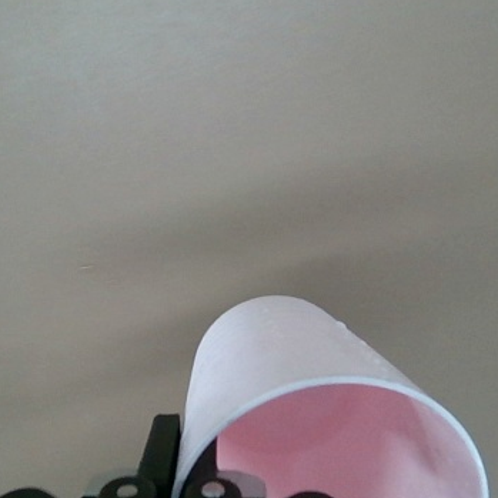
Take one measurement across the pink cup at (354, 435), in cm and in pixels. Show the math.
Real span: about 6.8 cm
Endpoints: (183, 437), (467, 434)
Apparent span = sqrt((467 - 183)^2 + (437 - 434)^2) = 284 px
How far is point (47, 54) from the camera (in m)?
0.33
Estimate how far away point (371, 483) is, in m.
0.17
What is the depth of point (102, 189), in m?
0.35
